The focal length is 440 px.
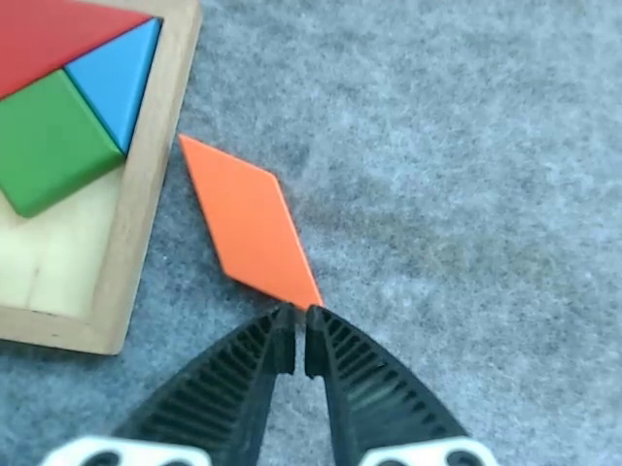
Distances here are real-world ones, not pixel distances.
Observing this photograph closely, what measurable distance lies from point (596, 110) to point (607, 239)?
50 mm

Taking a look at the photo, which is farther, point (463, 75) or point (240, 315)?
point (463, 75)

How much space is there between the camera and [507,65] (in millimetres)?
168

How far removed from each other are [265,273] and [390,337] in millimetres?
46

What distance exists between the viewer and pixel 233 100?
0.505 ft

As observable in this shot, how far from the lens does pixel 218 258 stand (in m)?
0.143

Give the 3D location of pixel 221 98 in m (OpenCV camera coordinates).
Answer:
(-0.035, -0.047, 0.154)

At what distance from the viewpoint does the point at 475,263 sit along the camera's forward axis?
0.492 feet

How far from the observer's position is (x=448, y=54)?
0.546 feet

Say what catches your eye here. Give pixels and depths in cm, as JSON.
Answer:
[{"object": "orange parallelogram", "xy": [248, 218], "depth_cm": 13.5}]

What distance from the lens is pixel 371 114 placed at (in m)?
0.158

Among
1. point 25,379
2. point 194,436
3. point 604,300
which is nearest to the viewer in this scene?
point 194,436

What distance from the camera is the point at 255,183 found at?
5.39 inches

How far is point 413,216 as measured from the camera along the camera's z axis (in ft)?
0.495

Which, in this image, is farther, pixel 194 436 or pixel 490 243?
pixel 490 243

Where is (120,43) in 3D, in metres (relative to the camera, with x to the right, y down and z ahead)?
(-0.067, -0.063, 0.146)

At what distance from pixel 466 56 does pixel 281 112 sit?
7.5 centimetres

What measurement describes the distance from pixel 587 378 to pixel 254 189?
12.6 centimetres
